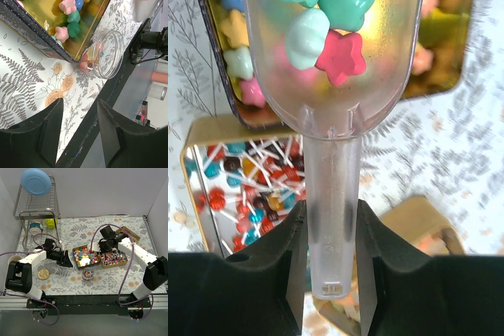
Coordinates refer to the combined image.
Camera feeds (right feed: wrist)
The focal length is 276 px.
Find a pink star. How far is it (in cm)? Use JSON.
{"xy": [339, 59], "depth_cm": 8.7}
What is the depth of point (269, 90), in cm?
9.7
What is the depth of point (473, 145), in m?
0.33
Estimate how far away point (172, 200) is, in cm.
24.4
